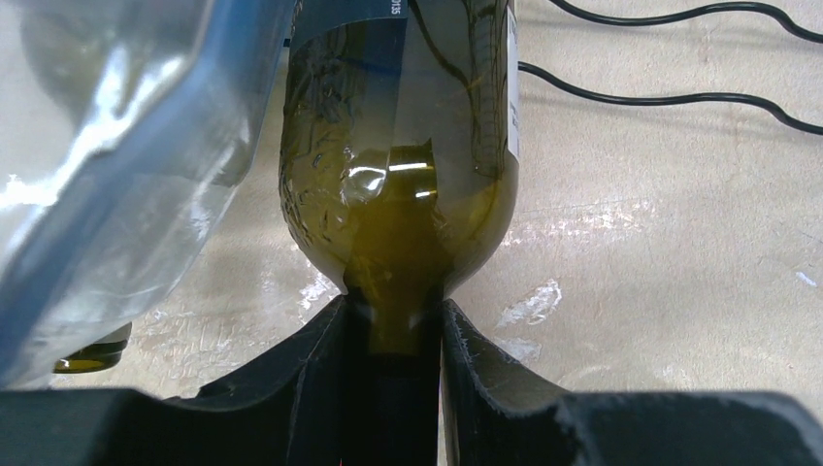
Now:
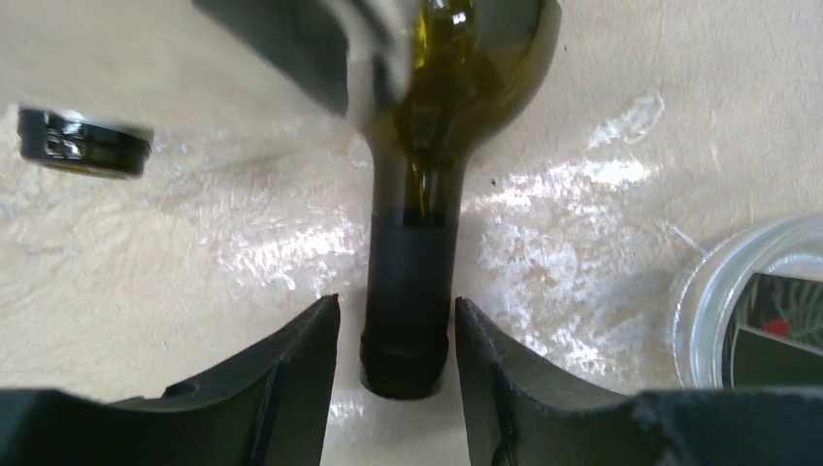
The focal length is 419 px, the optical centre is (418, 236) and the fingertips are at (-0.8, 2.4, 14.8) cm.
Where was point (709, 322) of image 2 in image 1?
out of view
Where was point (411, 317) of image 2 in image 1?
out of view
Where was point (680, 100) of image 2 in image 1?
[574, 291]
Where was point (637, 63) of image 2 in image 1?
[540, 258]
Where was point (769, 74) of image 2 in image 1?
[647, 276]
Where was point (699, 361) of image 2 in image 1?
out of view
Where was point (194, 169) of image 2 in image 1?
[171, 315]
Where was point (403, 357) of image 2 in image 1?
out of view
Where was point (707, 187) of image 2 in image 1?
[592, 366]
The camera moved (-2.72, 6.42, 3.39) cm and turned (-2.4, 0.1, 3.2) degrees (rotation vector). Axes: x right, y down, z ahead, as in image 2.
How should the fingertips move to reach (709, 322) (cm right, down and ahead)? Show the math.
Match in image 1: out of view, so can't triangulate
Depth: about 13.0 cm
Right of the camera: about 9.2 cm
Down from the camera: about 2.7 cm
From the fingertips = (right, down, depth) - fingertips = (9.2, 2.7, 13.0) - (-0.8, 2.4, 14.8) = (10.0, 0.3, -1.8) cm
If I closed now, would that point be between the fingertips? no
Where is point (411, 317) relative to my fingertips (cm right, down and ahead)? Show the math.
Match in image 1: out of view, so can't triangulate
Depth: about 13.1 cm
Right of the camera = (x - centre x) * depth / focal length = (411 - 418) * 13.1 / 419 = -0.2 cm
Down from the camera = (y - centre y) * depth / focal length = (317 - 236) * 13.1 / 419 = 2.5 cm
From the fingertips = (right, down, depth) - fingertips = (-0.2, 2.5, 13.1) - (-0.8, 2.4, 14.8) = (0.6, 0.1, -1.7) cm
If I closed now, would that point be between the fingertips? maybe
